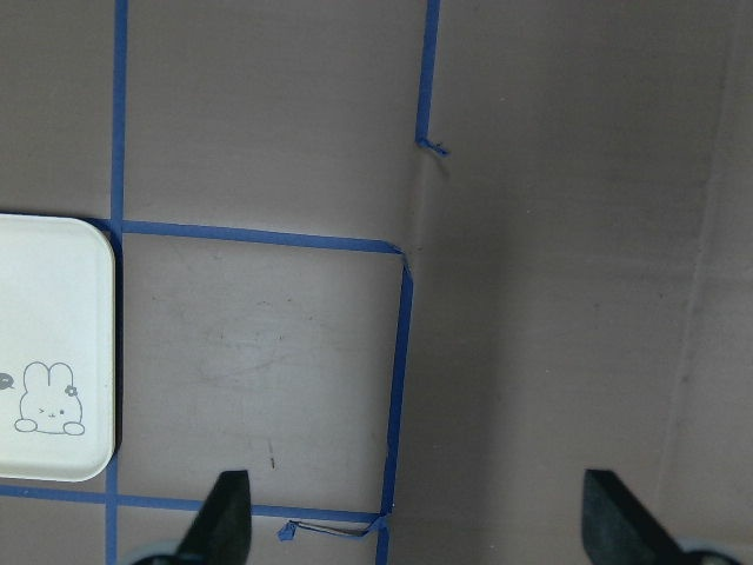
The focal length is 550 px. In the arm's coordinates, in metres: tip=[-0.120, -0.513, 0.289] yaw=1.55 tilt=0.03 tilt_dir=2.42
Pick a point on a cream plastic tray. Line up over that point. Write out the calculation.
Cream plastic tray: at (55, 259)
Going straight down, the gripper lands at: (390, 320)
Error right in the picture ≈ -0.273 m
Error up in the picture ≈ 0.056 m
Picture right, in the arm's axes = (cos(yaw), sin(yaw)) = (cos(1.55), sin(1.55)) = (0.021, 1.000)
Picture up, in the arm's axes = (-sin(yaw), cos(yaw)) = (-1.000, 0.021)
Move = error right * picture right + error up * picture up = -0.273 * (0.021, 1.000) + 0.056 * (-1.000, 0.021) = (-0.062, -0.272) m
Target = tip + move = (-0.120, -0.513) + (-0.062, -0.272) = (-0.182, -0.785) m
Distance to move = sqrt((-0.062)^2 + (-0.272)^2) = 0.279 m
Lined up already (within 0.02 m)? 0.279 >= 0.02, so no
